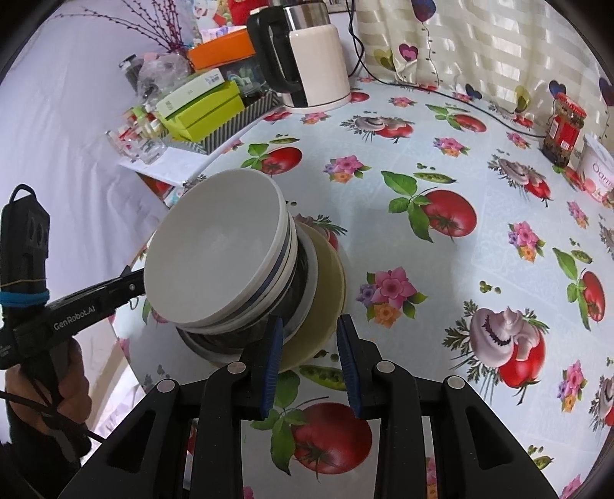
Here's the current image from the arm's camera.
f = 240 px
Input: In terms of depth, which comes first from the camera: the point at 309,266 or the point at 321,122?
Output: The point at 309,266.
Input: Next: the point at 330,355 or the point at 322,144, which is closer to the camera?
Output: The point at 330,355.
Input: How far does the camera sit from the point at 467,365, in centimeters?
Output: Roughly 14.9 cm.
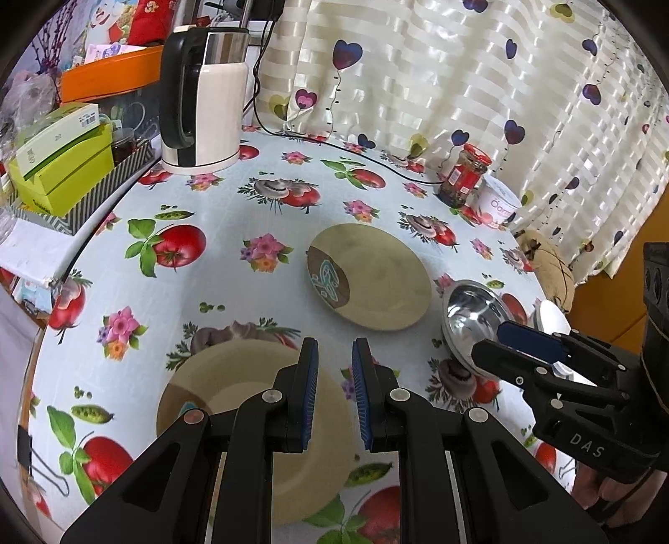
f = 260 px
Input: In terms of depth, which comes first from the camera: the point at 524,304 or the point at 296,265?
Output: The point at 296,265.
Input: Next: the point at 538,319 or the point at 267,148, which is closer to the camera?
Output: The point at 538,319.
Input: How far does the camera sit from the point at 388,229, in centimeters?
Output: Roughly 36.7 cm.
